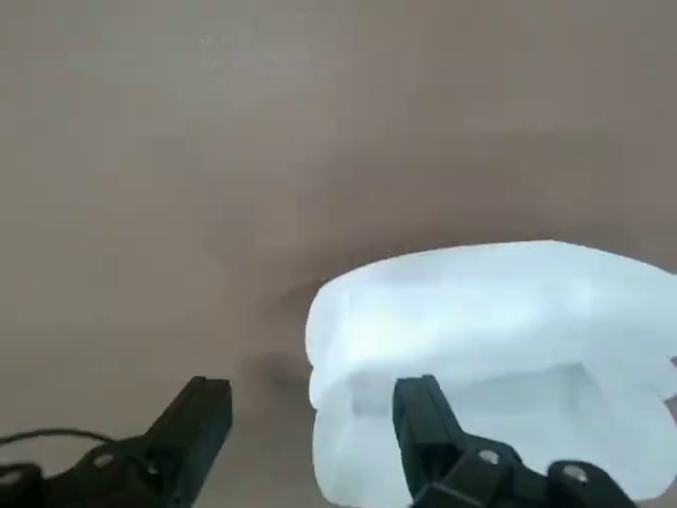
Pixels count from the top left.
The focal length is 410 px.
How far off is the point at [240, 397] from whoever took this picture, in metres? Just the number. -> 0.199
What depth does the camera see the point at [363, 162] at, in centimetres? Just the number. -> 17.3
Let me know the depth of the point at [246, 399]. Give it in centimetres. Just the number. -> 20.0
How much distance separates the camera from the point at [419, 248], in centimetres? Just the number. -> 18.1
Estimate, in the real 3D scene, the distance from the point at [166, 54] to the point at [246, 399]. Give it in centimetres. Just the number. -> 15.7
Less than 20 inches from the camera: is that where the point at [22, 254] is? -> Yes
